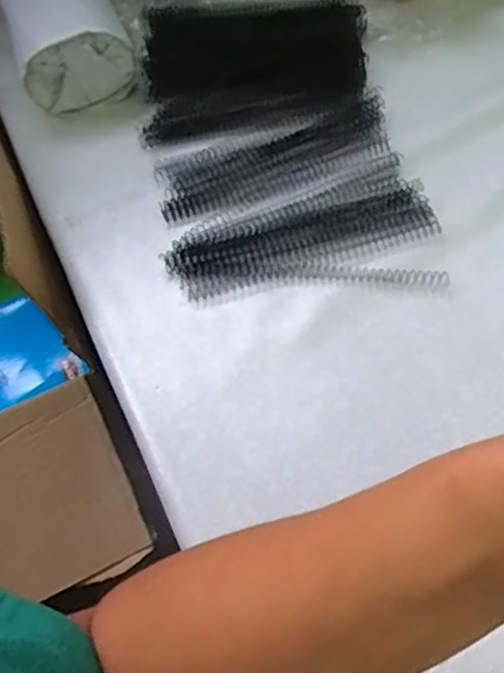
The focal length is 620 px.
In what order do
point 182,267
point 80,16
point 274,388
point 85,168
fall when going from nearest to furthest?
point 274,388 < point 182,267 < point 85,168 < point 80,16

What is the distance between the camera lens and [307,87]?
60.4cm

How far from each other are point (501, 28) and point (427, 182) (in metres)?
0.26

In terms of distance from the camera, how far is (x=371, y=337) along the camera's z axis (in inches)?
18.73

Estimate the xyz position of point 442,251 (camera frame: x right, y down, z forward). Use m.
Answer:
(0.161, -0.072, 0.510)

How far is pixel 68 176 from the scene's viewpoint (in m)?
0.58

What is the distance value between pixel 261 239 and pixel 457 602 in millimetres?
371

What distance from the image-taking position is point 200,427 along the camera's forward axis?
1.458 feet

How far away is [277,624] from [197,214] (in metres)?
0.39

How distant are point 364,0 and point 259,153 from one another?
0.25 meters

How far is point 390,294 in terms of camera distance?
49.6 cm

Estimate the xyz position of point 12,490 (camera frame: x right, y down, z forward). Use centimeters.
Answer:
(-21.7, 13.8, 59.2)

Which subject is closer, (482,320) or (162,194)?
(482,320)

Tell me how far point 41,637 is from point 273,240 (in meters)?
0.34

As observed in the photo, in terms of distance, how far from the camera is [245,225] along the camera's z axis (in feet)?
1.74

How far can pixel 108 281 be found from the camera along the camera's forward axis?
52.3cm

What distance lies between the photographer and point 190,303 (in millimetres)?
505

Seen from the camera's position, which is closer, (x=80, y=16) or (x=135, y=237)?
(x=135, y=237)

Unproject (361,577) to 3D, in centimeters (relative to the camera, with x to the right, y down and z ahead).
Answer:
(3.6, 7.7, 20.5)

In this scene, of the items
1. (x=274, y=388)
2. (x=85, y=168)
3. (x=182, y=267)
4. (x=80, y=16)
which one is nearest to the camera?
(x=274, y=388)

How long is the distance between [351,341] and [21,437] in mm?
323

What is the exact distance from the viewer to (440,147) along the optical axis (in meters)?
0.57

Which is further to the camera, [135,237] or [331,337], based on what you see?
[135,237]
